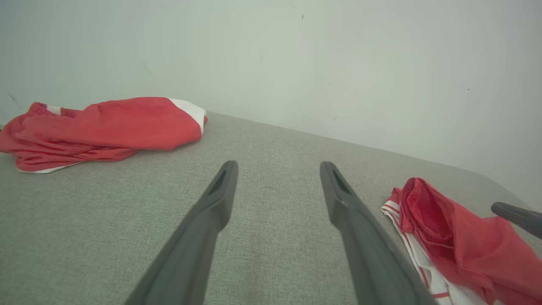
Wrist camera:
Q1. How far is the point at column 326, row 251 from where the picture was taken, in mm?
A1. 217 mm

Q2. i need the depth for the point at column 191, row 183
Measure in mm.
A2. 257 mm

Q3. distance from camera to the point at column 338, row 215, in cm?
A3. 8 cm

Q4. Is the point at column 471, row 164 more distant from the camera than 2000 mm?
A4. Nope

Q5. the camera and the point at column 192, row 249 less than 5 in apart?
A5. Yep

